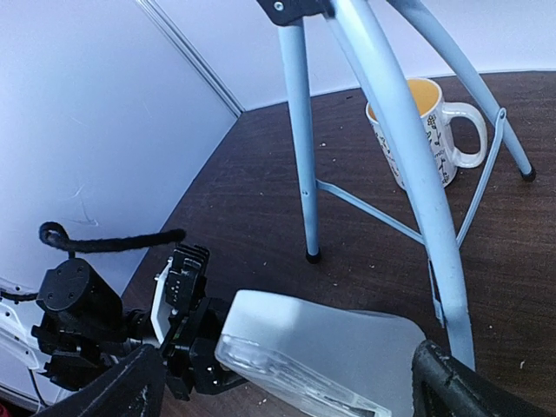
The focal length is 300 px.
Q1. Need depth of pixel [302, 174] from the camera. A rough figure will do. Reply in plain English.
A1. Seen from the camera, pixel [302, 174] lies at a depth of 22 centimeters.

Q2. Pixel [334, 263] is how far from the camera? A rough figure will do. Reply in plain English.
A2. The depth at pixel [334, 263] is 36 centimeters.

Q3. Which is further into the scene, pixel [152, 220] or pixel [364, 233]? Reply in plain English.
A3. In this photo, of pixel [152, 220] and pixel [364, 233], the more distant one is pixel [152, 220].

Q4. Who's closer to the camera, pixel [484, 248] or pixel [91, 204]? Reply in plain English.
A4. Depth-wise, of pixel [484, 248] and pixel [91, 204], the nearer is pixel [484, 248].

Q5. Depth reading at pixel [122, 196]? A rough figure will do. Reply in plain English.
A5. The camera is separated from pixel [122, 196] by 64 centimeters.

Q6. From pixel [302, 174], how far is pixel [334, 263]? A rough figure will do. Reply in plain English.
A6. The straight-line distance between pixel [302, 174] and pixel [334, 263] is 17 centimeters.

